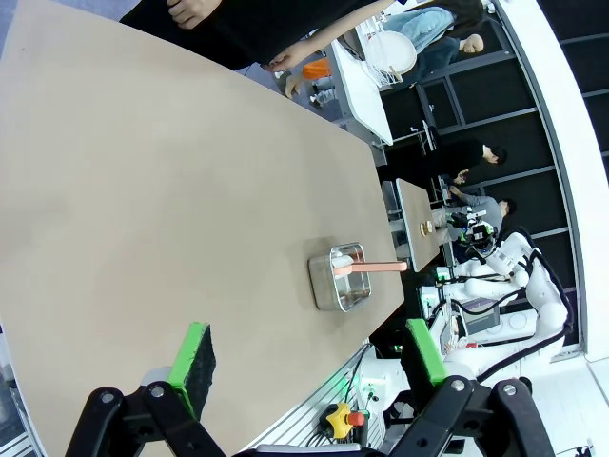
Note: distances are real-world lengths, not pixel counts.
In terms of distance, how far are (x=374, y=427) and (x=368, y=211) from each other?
0.740 meters

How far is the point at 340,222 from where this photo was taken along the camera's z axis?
2.726 feet

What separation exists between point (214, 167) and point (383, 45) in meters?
1.510

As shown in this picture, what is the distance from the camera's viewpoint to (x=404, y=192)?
2155 millimetres

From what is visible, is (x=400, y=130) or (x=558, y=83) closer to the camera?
(x=558, y=83)

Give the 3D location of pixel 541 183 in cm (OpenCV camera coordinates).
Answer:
(290.8, -61.9, 350.3)

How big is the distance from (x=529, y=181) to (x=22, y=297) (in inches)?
180.24

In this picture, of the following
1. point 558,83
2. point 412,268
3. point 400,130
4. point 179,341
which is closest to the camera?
point 179,341

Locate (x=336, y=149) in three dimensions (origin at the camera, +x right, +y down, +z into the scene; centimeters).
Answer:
(8.8, -22.8, 92.0)

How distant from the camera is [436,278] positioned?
8.214ft

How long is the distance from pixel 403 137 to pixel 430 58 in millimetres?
2232

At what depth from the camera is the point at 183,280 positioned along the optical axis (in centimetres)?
39.4

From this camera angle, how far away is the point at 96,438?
7.1cm

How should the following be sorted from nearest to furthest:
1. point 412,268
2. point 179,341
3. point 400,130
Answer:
point 179,341
point 412,268
point 400,130

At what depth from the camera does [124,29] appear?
367 mm

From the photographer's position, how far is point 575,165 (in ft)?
9.951

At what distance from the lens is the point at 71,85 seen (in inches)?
11.65

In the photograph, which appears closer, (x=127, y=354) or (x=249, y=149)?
(x=127, y=354)

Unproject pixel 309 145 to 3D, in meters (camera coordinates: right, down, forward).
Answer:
(0.013, -0.203, 0.775)

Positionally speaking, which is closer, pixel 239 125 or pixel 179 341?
pixel 179 341

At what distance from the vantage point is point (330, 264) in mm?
617

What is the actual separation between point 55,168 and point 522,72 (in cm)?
474.9

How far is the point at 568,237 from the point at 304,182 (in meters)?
4.189
